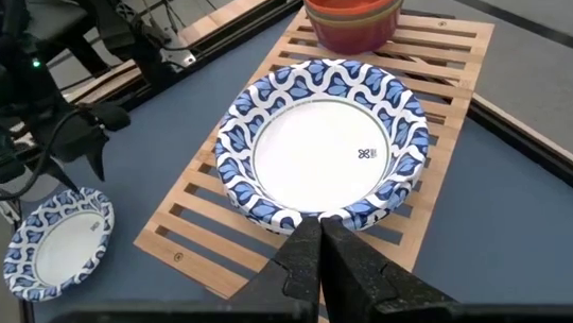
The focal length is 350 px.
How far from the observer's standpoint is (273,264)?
7.0 centimetres

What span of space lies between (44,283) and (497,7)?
7.776ft

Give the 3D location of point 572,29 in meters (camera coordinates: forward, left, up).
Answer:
(1.734, -1.438, 0.664)

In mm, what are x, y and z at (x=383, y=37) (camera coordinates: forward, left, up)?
(429, -120, 152)

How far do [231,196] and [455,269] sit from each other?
0.31m

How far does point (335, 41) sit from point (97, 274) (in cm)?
51.6

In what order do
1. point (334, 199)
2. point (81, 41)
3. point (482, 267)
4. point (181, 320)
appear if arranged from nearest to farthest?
point (181, 320), point (334, 199), point (482, 267), point (81, 41)

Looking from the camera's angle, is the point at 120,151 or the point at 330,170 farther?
the point at 120,151

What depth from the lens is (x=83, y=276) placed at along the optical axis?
52.0 centimetres

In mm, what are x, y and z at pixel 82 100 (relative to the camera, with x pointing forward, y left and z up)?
(834, 495, 147)

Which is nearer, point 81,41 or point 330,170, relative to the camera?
point 330,170

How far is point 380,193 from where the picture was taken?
26.6cm

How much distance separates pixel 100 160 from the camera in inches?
20.38

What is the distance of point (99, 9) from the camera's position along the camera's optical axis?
2.020ft

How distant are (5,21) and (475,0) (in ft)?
7.60

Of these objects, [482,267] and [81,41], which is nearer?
[482,267]

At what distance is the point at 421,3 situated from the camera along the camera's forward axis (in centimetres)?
212.6

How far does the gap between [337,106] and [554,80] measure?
5.709 feet

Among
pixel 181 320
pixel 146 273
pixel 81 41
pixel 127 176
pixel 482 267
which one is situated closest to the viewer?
pixel 181 320

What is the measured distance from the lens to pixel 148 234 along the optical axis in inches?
14.59

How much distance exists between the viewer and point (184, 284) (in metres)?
0.51

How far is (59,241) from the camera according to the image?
615mm

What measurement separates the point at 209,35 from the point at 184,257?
2.040 feet
